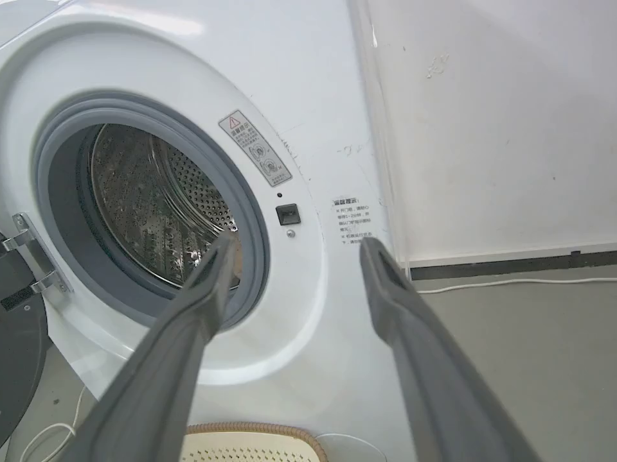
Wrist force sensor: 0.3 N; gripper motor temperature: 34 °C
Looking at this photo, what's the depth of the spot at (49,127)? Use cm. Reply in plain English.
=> Estimated at 34.0 cm.
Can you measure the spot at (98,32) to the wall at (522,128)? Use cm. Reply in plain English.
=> Just about 77.8 cm.
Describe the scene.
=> A white front-loading machine with a metal drum stands open on a grey floor beside a white wall. Two grey gripper fingers reach in from the bottom of the view, and a cream perforated object with a brown rim sits at the lower edge. Thin pale cords lie on the floor on both sides.
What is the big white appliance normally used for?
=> Washing clothes.
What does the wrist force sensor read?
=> The wrist force sensor reads 0.3 N.
